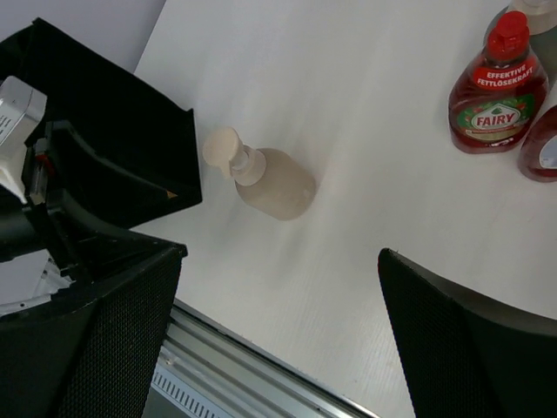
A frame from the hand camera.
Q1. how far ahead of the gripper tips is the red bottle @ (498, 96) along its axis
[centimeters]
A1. Still 20.9 centimeters.

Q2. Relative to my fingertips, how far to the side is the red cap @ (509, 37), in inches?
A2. Roughly 7.2 inches to the right for the red cap @ (509, 37).

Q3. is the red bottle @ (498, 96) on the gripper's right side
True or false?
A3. True.

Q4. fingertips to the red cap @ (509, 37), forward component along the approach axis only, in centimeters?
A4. About 19.5 centimeters.

